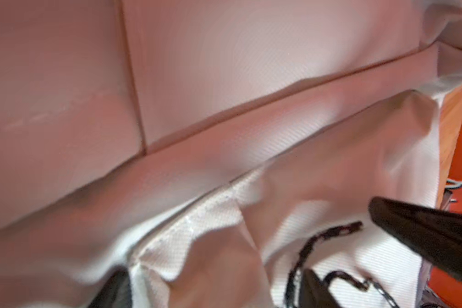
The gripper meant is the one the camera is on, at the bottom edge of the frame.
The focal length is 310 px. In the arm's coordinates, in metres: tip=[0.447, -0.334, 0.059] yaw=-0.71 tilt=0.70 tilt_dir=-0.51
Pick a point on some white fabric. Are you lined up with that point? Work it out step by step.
White fabric: at (289, 106)
Where the gripper would land if lowered straight down: (197, 275)
Gap right in the picture ≈ 0.036 m
Gap up in the picture ≈ 0.047 m
Picture right, in the arm's axes = (cos(yaw), sin(yaw)) = (cos(-0.71), sin(-0.71)) = (0.758, -0.652)
Picture up, in the arm's axes = (-sin(yaw), cos(yaw)) = (0.652, 0.758)
Move = gap right × picture right + gap up × picture up = 0.036 × (0.758, -0.652) + 0.047 × (0.652, 0.758) = (0.058, 0.012) m
Goal = tip + move = (0.447, -0.334) + (0.058, 0.012) = (0.505, -0.322) m
Distance to move = √(0.058² + 0.012²) = 0.059 m
Lined up (within 0.02 m)? 0.059 ≥ 0.02, so no
